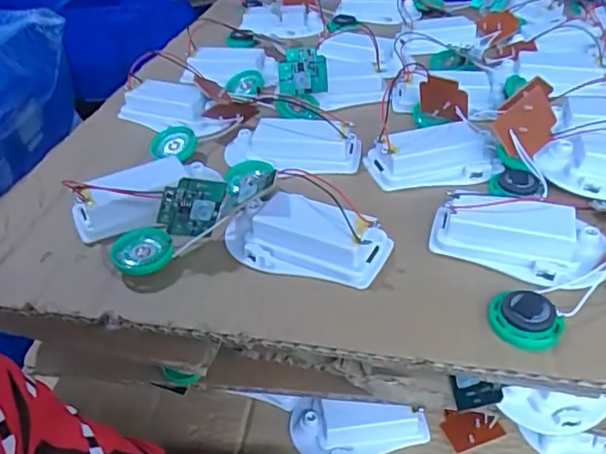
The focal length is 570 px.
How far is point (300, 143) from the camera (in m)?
0.323
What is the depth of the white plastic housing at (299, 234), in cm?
27.0
